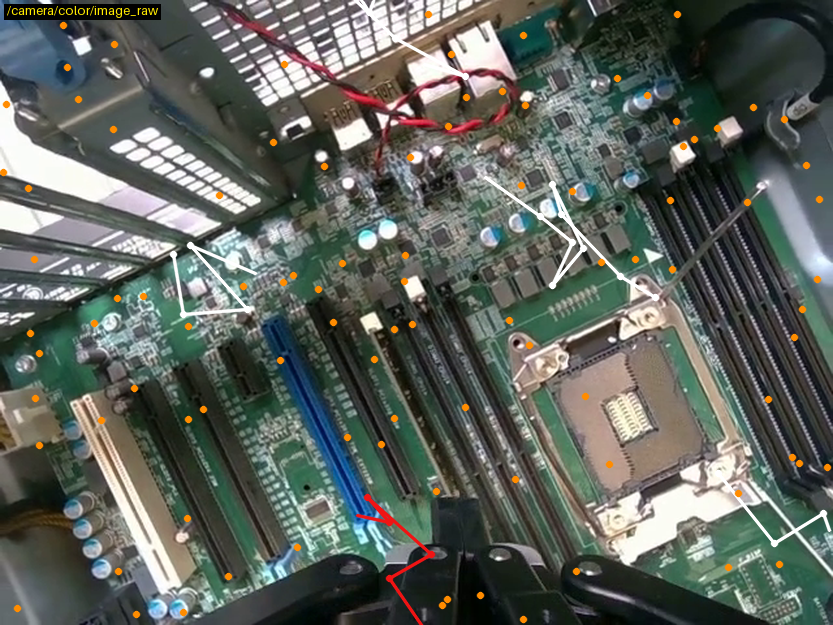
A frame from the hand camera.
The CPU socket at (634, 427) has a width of 3.1 inches.
